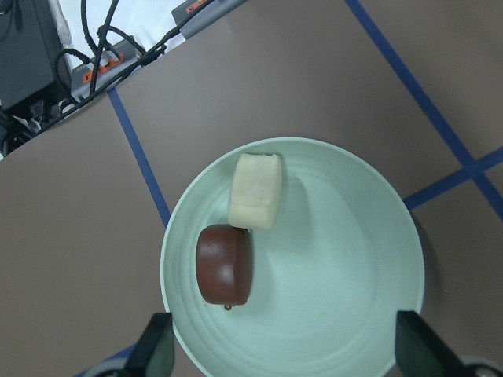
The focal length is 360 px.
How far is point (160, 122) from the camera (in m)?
0.349
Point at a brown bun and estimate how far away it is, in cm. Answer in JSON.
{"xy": [224, 264], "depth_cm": 26.6}
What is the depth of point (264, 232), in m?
0.302
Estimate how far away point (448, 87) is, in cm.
29.3
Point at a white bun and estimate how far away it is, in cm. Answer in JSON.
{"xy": [256, 190], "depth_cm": 26.7}
